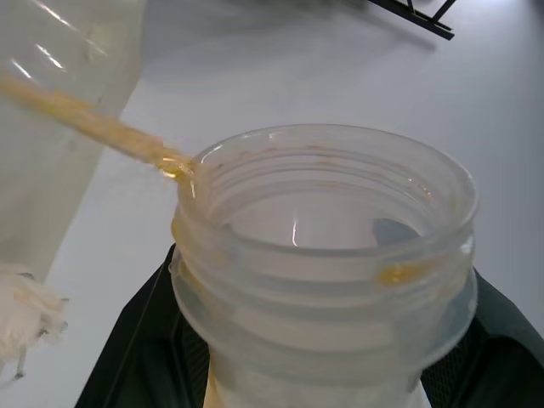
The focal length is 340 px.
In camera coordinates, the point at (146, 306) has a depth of 6.4 cm.
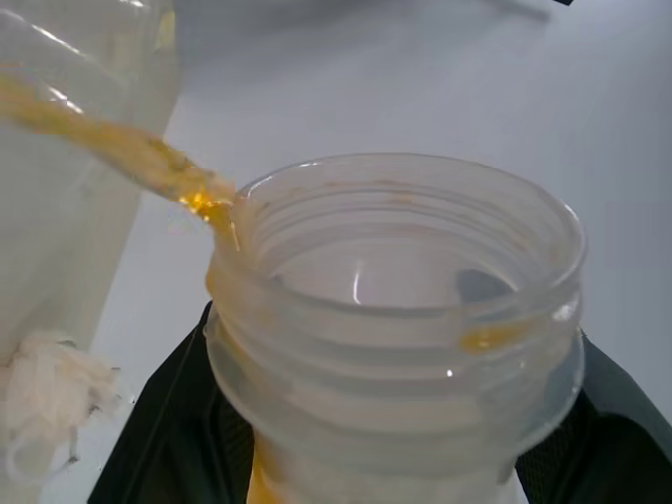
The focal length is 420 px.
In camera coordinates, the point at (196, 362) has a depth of 6.6 cm.
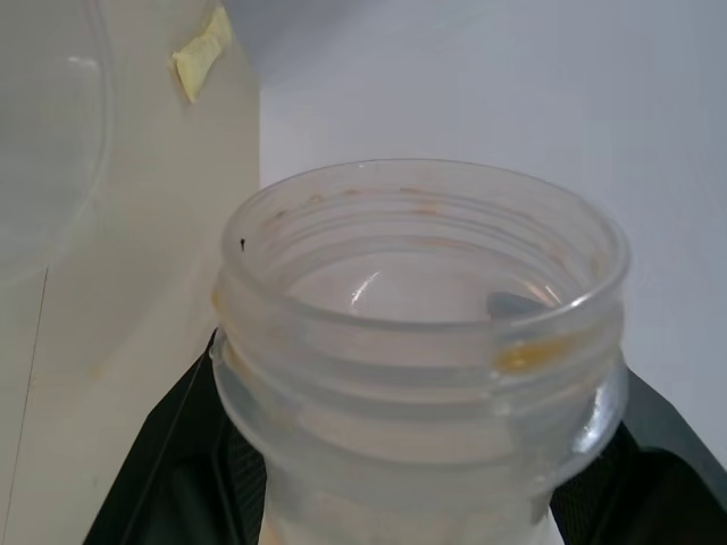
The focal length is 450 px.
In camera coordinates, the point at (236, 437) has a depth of 6.5 cm.
